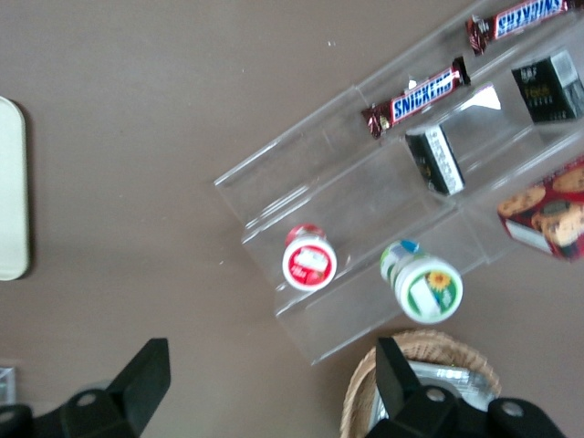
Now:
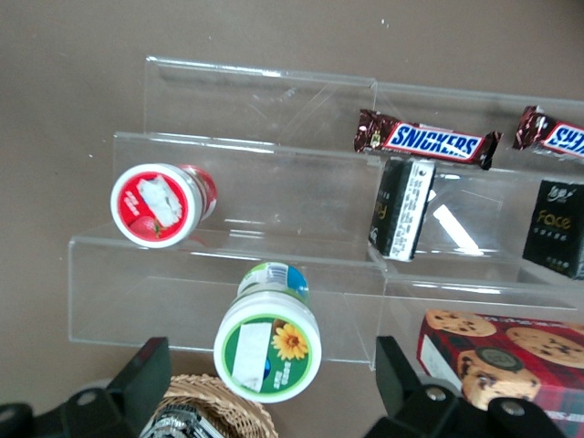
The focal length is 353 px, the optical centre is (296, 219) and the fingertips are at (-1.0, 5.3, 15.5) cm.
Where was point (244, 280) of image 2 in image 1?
[382, 268]
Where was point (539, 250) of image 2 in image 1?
[542, 115]
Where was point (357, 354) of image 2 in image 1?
[473, 260]
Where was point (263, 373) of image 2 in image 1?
[436, 304]
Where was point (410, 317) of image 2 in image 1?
[488, 215]
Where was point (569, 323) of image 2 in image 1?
out of view
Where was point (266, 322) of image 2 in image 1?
[420, 279]
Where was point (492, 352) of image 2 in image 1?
[549, 208]
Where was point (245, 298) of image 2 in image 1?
[399, 276]
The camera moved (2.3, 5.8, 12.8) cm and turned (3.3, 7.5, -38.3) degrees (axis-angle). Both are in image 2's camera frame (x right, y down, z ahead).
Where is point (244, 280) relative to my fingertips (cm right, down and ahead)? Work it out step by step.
In image 1: (382, 268)
Lens distortion: small
Without the rotation = (382, 268) rotated by (-3.3, -7.5, 38.3) degrees = (284, 315)
Shift in x = 284 - 244 = 40 px
Pixels from centre = 284 - 296 = -12 px
Depth = (focal length * move right - pixels from centre * move ahead) / shift = (353 * 2.3 - (-12) * 12.8) / 40 = (811.9 - (-153.6)) / 40 = 965.5 / 40 = 24.1 cm
Right of the camera = (x - centre x) * depth / focal length = (244 - 296) * 24.1 / 353 = -3.6 cm
Down from the camera = (y - centre y) * depth / focal length = (280 - 219) * 24.1 / 353 = 4.2 cm
From the fingertips = (right, down, depth) - fingertips = (-3.6, 4.2, 24.1) - (-1.0, 5.3, 15.5) = (-2.6, -1.1, 8.6) cm
Is that point where the fingertips would close? no
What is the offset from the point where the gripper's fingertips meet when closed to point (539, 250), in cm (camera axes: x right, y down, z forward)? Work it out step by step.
In image 1: (542, 115)
Lens distortion: small
Without the rotation = (542, 115) rotated by (-3.3, -7.5, 38.3) degrees = (485, 288)
Shift in x = 485 - 539 = -54 px
Pixels from centre = 485 - 296 = 189 px
Depth = (focal length * move right - pixels from centre * move ahead) / shift = (353 * 2.3 - 189 * 12.8) / (-54) = (811.9 - 2419.2) / (-54) = -1607.3 / (-54) = 29.8 cm
Right of the camera: about 20.8 cm
Down from the camera: about 2.7 cm
From the fingertips = (right, down, depth) - fingertips = (20.8, 2.7, 29.8) - (-1.0, 5.3, 15.5) = (21.8, -2.6, 14.3) cm
Is that point where the fingertips would close? no
